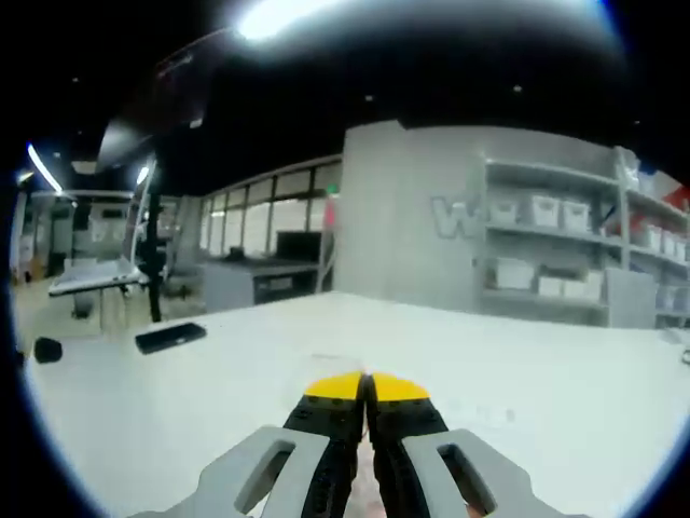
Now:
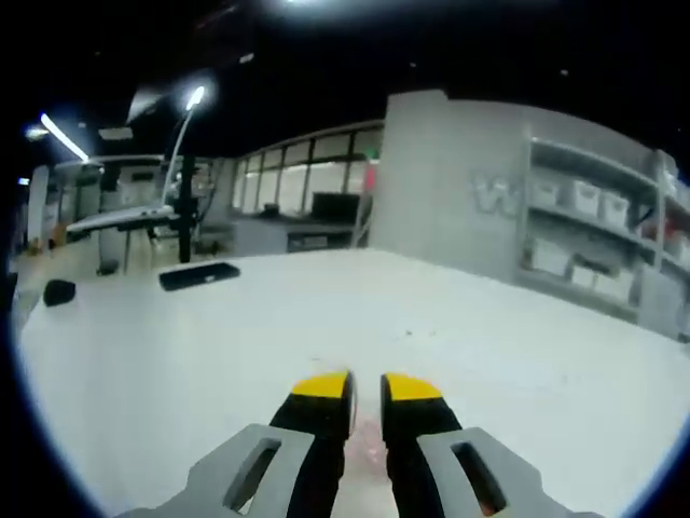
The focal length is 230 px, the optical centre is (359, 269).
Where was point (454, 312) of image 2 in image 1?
[406, 356]
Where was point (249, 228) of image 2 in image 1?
[216, 273]
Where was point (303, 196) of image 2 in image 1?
[267, 235]
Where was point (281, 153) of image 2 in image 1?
[245, 192]
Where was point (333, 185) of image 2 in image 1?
[296, 222]
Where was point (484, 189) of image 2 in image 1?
[444, 214]
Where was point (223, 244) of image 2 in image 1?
[192, 288]
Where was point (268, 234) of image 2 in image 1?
[235, 279]
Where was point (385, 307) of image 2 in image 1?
[339, 359]
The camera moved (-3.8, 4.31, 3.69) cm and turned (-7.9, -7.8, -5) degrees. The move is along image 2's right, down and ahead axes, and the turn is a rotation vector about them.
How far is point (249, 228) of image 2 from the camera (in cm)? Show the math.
In image 1: (216, 273)
Lens distortion: too large to triangulate
Estimated depth ≈ 220.9 cm
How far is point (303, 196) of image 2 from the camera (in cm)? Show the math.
In image 1: (267, 235)
Lens distortion: small
Corrected for the turn = (267, 235) rotated by (7.9, 7.8, 5) degrees = (304, 197)
Parallax in x = 304 - 303 = 1 px, too small to triangulate
Estimated depth ≈ 411.5 cm
